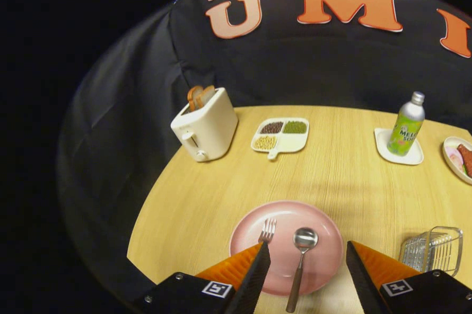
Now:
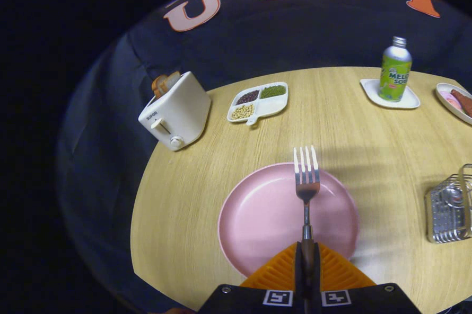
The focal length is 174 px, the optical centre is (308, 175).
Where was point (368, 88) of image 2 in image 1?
[380, 138]
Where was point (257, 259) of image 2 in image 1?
hidden
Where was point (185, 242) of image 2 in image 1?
[193, 246]
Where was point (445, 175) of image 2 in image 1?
[425, 228]
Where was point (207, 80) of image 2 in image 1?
[236, 95]
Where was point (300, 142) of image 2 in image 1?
[310, 183]
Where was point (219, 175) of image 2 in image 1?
[236, 196]
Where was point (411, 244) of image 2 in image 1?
hidden
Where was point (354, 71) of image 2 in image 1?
[371, 117]
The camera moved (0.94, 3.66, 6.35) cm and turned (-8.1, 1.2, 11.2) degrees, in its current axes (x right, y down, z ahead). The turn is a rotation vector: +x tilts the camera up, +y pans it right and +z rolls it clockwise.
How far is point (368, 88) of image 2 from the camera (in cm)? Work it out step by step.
Same point in image 1: (380, 138)
Lens distortion: too large to triangulate
Depth by eye ≈ 38.2 cm
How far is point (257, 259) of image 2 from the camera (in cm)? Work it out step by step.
Same point in image 1: hidden, so can't triangulate
Depth by eye ≈ 22.1 cm
